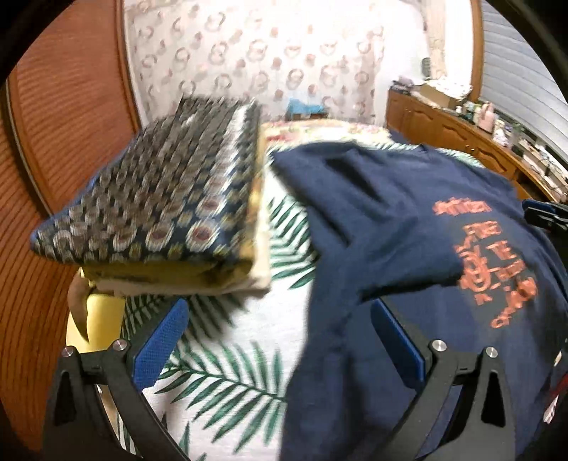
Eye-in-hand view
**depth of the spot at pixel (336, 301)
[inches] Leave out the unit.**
5.8

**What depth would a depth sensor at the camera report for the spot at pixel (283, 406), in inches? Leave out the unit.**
4.2

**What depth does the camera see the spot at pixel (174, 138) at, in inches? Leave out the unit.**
7.8

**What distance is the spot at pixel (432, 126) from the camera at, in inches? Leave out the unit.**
49.4

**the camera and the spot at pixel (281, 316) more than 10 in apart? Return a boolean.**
false

